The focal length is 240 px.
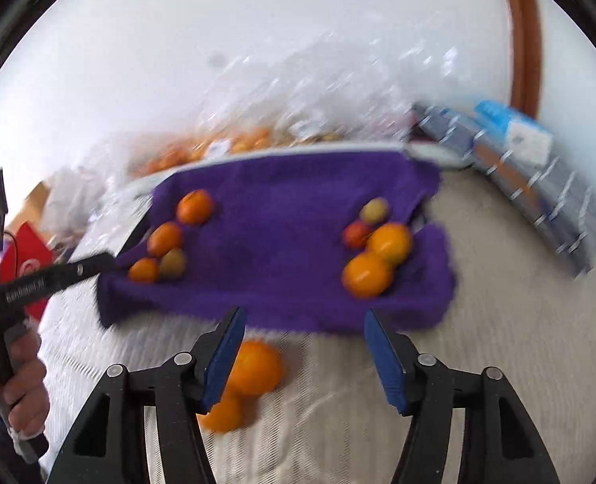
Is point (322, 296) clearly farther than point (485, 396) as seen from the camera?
Yes

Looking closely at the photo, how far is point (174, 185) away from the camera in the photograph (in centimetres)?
32.2

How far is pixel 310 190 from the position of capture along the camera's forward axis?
282mm

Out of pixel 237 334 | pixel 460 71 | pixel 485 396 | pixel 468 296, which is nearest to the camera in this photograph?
pixel 485 396

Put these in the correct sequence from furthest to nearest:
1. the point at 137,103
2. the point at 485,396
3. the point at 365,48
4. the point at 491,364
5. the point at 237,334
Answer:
1. the point at 137,103
2. the point at 365,48
3. the point at 491,364
4. the point at 237,334
5. the point at 485,396

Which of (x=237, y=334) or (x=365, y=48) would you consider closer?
(x=237, y=334)

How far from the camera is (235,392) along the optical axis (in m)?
0.136

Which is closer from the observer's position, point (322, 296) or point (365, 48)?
point (322, 296)

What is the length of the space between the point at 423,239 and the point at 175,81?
520 millimetres

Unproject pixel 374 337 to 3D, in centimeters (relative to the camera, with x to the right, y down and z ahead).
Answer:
(3.2, 4.0, 9.3)

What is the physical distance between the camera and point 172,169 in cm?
36.1

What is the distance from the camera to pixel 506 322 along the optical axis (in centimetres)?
13.7

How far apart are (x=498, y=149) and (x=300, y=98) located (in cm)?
29.6

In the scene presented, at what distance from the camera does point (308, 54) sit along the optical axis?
321 millimetres

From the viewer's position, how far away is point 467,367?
0.414ft

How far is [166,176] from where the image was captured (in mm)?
357

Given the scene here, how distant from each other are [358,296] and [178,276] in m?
0.174

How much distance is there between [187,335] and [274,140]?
0.304 m

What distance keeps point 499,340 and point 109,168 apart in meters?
0.601

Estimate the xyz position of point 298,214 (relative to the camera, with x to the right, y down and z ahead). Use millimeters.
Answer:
(0, -28, 252)

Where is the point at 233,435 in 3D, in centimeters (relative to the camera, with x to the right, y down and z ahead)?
(-4.6, 13.4, 12.6)

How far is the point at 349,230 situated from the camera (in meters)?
0.206

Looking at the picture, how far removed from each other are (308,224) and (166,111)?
43.7cm
